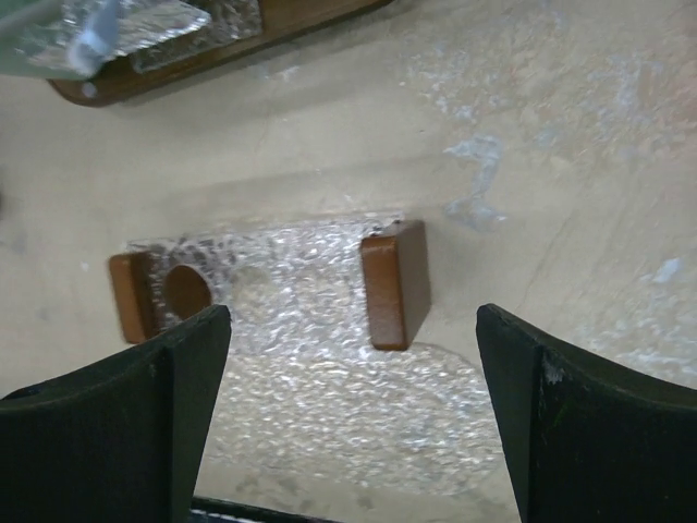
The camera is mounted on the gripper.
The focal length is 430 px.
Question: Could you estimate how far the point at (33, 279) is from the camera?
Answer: 41.5 cm

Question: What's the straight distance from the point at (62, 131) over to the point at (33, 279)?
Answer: 15.4 cm

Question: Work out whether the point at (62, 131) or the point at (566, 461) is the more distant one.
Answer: the point at (62, 131)

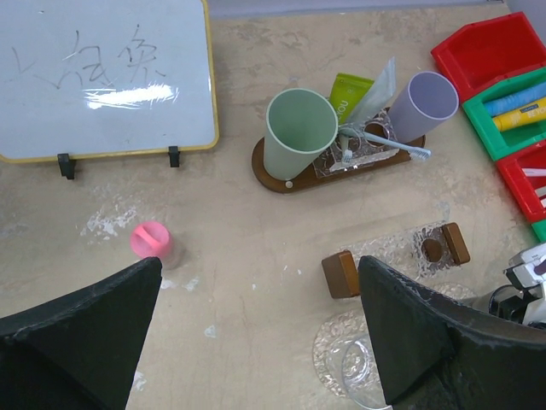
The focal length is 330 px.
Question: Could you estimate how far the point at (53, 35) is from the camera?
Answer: 41.6 cm

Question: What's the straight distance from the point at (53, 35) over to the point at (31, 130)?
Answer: 12.6 cm

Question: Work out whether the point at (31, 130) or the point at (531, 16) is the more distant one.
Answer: the point at (531, 16)

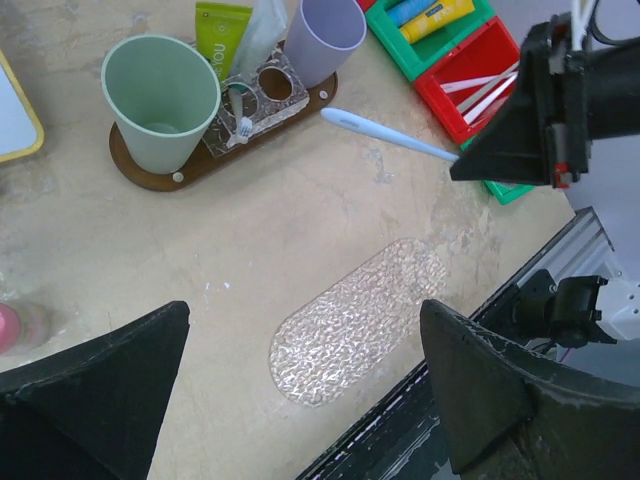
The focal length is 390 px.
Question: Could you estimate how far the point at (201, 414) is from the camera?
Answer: 41.6 cm

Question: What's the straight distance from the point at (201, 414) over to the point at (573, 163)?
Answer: 41.3 cm

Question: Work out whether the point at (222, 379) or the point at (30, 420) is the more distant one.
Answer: the point at (222, 379)

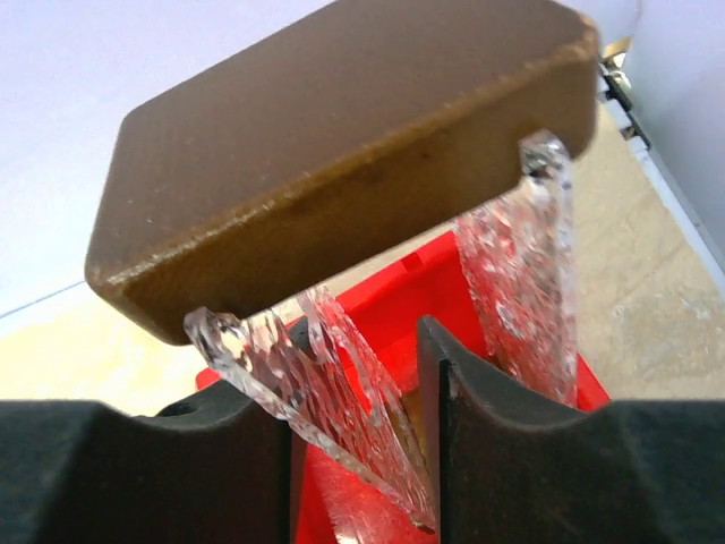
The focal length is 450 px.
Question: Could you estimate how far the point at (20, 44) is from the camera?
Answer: 16.8 cm

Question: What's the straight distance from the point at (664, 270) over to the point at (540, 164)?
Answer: 20.4 cm

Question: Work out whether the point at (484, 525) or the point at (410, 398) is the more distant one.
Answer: the point at (410, 398)

